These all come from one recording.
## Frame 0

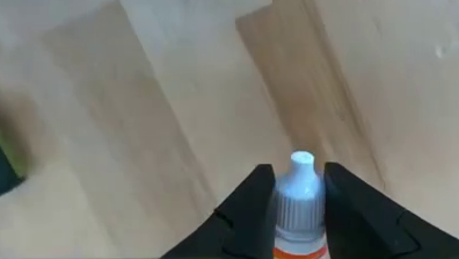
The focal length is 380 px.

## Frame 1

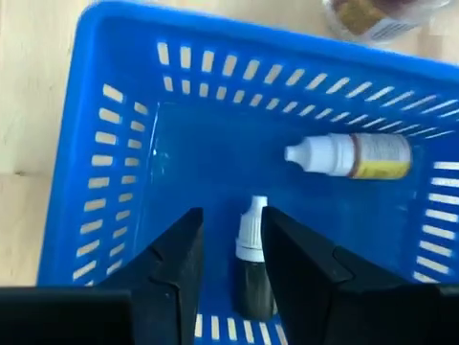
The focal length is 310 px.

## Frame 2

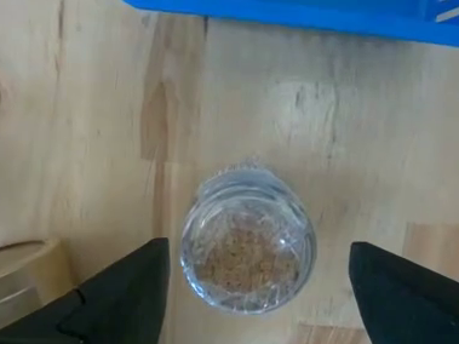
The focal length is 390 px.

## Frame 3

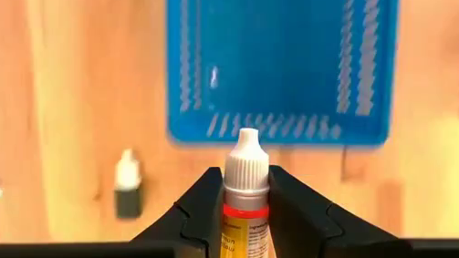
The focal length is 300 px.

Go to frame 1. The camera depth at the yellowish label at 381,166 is 12.7 centimetres.
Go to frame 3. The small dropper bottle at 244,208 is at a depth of 9.3 centimetres.
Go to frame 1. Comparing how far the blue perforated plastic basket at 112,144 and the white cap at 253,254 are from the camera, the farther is the white cap.
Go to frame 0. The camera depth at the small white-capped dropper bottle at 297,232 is 9.9 centimetres.
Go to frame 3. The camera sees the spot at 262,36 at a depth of 20.3 centimetres.
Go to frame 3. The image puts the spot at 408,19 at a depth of 19.8 centimetres.
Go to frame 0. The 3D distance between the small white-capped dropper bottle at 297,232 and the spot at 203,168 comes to 4.3 centimetres.
